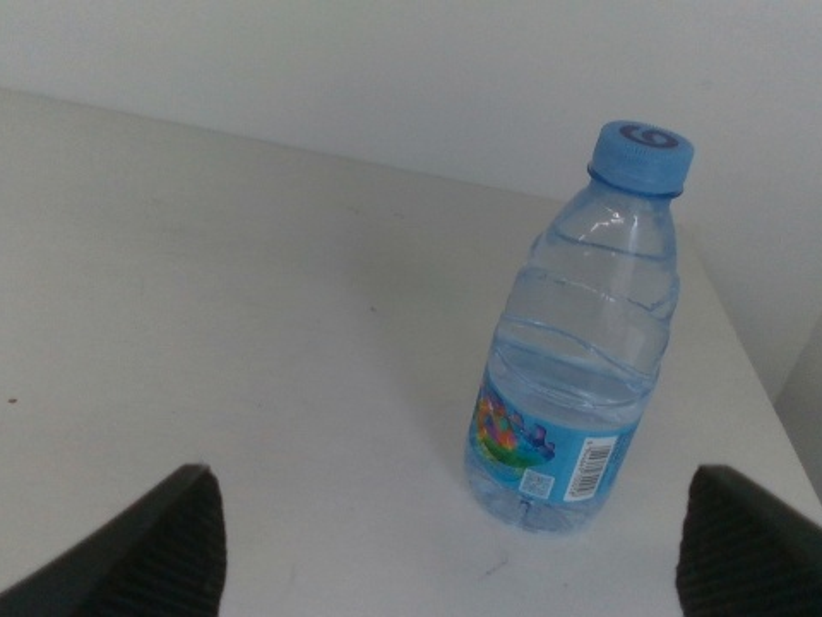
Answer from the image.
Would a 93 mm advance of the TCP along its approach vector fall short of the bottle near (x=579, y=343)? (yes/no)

Yes.

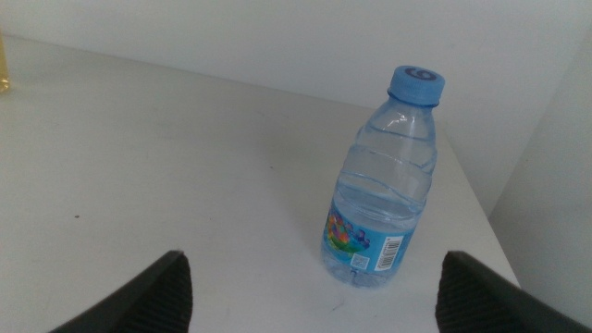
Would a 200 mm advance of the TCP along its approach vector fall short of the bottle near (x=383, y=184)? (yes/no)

No.

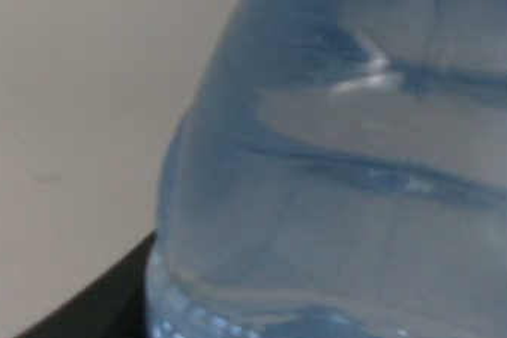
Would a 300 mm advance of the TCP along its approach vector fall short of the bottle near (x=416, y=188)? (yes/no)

No.

